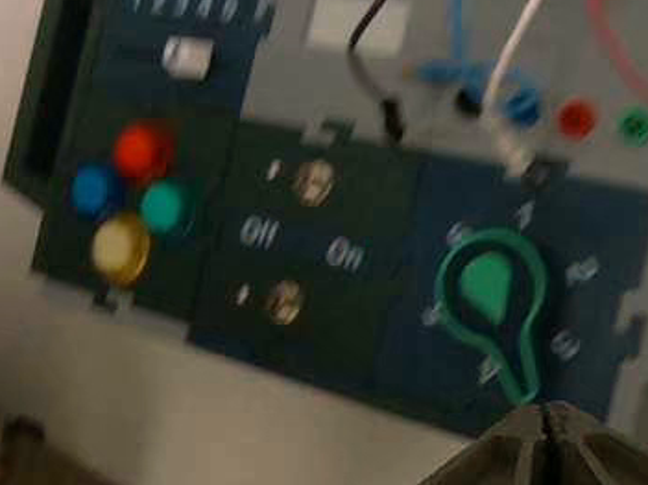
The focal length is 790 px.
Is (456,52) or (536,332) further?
(456,52)

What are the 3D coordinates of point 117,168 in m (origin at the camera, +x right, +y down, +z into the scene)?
(-0.097, -0.035, 0.418)

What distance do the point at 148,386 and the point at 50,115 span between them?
167mm

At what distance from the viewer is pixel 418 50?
1.097 feet

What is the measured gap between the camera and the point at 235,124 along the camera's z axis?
0.383 m

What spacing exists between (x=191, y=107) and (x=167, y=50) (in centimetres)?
2.7

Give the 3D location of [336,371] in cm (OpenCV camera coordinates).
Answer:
(0.7, 5.5, 33.6)

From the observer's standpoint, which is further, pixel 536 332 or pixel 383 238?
pixel 383 238

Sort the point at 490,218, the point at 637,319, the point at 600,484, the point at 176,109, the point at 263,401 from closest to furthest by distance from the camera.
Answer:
the point at 600,484
the point at 637,319
the point at 490,218
the point at 176,109
the point at 263,401

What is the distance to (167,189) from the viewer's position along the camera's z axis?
391 mm

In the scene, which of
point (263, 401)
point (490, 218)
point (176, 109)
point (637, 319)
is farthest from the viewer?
point (263, 401)

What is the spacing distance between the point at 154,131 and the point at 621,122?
0.743ft

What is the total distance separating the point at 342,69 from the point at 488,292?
0.130 metres

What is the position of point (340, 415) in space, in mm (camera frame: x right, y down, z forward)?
(10, 95, 433)

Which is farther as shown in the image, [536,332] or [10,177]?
[10,177]

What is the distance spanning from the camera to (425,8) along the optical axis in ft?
1.101

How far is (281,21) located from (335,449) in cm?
22.2

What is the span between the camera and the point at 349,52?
13.93 inches

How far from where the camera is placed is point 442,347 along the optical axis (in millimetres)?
309

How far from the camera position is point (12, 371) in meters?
0.577

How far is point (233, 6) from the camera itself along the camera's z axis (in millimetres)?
393

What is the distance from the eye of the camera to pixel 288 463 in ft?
1.466

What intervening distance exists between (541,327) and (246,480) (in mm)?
239
